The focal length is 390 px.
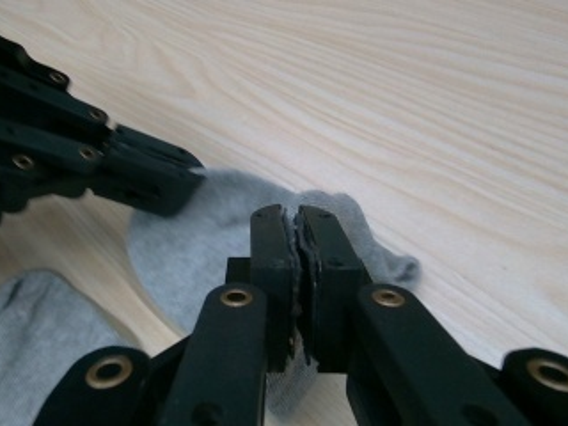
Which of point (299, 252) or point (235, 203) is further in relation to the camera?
point (235, 203)

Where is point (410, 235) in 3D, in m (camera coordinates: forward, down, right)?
(0.171, 0.010, 0.054)

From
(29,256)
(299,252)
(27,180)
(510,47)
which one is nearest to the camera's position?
(299,252)

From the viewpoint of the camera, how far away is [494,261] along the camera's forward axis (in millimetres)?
161

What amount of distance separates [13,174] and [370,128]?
162mm

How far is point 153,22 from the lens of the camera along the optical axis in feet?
0.927

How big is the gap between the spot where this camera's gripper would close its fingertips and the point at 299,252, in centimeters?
2.2

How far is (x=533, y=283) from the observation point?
155 millimetres

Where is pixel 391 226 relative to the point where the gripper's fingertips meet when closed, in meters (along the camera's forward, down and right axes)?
(0.061, -0.001, 0.046)

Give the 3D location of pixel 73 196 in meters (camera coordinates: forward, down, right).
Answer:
(0.142, -0.006, -0.081)

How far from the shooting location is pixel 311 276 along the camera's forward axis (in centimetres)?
8.0

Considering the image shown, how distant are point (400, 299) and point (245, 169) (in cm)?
13.8

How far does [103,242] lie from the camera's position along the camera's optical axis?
7.09 inches

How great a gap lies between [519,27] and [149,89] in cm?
22.9

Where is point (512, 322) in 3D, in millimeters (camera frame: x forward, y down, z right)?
(148, 40, 84)

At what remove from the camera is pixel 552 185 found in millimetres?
179

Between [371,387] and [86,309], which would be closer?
[371,387]

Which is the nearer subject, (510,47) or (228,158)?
(228,158)

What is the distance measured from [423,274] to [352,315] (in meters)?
0.098

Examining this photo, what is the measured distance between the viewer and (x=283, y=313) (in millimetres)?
77

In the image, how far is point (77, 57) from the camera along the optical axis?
0.268 meters

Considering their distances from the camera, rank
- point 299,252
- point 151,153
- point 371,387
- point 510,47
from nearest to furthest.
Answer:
1. point 371,387
2. point 299,252
3. point 151,153
4. point 510,47

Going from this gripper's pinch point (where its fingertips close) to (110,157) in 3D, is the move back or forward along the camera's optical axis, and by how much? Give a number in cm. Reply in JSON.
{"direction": "forward", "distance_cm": 2.6}

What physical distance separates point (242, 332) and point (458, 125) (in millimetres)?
183

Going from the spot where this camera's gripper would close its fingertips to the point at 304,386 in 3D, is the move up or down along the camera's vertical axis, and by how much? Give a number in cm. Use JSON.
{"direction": "down", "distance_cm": 5.3}

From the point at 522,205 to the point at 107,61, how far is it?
26.4cm

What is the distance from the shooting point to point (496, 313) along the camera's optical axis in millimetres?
150
